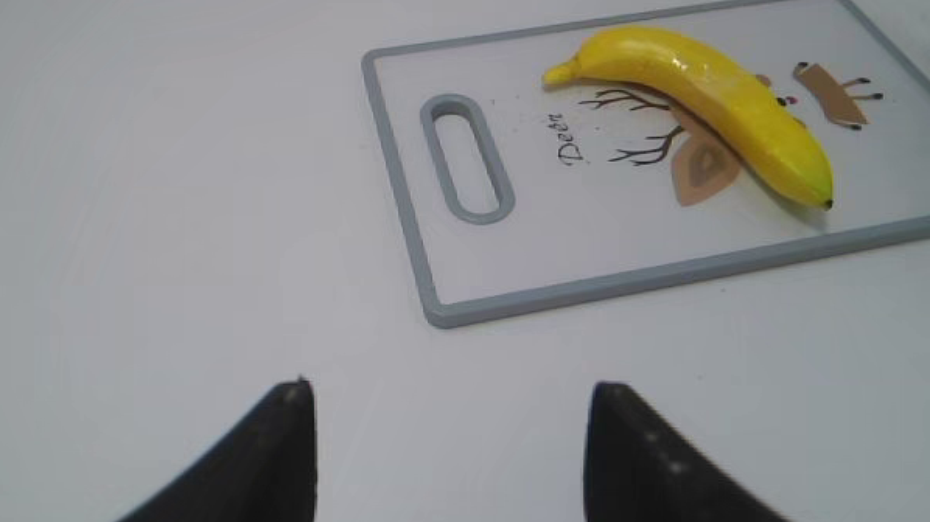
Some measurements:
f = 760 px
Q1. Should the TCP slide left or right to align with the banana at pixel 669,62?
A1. Right.

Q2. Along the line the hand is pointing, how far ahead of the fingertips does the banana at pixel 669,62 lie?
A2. About 0.382 m.

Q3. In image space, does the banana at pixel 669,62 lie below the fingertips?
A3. No.

